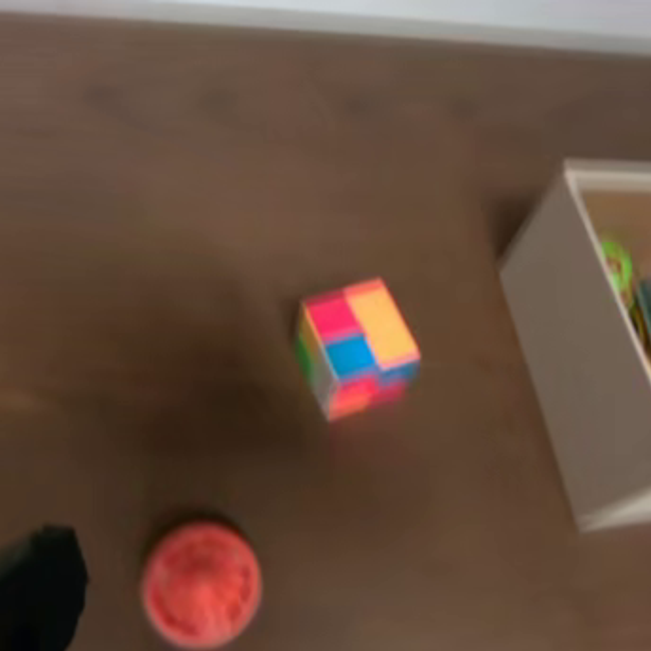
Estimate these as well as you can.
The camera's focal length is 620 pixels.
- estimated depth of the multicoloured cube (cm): 32.5
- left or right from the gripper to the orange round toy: left
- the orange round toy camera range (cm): 27.7
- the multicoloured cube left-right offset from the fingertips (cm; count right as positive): -0.4
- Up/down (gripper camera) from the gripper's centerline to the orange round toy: down
